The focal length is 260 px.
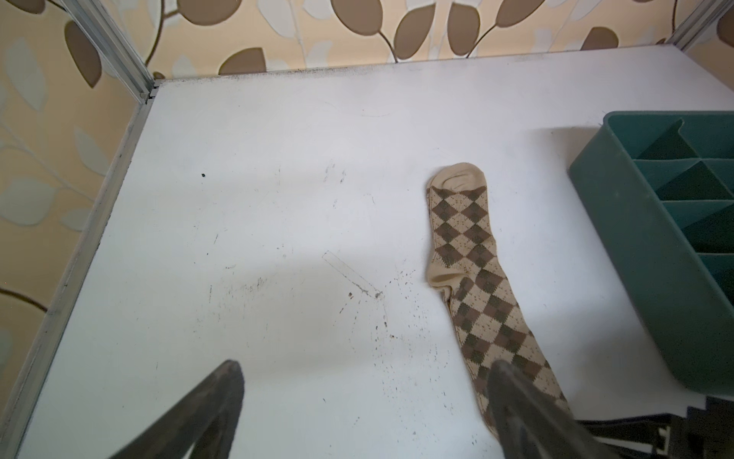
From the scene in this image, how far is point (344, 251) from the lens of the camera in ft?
1.067

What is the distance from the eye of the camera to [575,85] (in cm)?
50.1

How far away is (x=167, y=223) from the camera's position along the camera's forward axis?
1.112 ft

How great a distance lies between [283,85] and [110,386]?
0.472 meters

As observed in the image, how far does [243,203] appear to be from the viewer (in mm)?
357

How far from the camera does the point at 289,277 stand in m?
0.308

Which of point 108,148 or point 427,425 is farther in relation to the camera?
point 108,148

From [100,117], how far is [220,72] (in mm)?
214

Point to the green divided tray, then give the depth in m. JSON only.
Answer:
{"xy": [620, 222], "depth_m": 0.310}

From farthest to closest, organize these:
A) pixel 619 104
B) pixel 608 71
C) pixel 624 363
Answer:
pixel 608 71
pixel 619 104
pixel 624 363

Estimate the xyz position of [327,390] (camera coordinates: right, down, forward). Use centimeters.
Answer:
(-3.9, 14.9, 25.3)

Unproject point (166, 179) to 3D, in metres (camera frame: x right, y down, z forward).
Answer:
(-0.293, -0.068, 0.374)

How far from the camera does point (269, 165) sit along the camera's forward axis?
1.279 feet

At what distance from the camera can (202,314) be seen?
0.936ft

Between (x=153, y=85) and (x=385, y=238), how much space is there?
0.558m

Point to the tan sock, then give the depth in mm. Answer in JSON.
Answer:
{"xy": [465, 245], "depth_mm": 325}

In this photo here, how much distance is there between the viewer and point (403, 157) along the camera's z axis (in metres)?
0.403

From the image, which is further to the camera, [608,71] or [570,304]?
[608,71]

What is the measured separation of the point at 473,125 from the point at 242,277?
423 millimetres
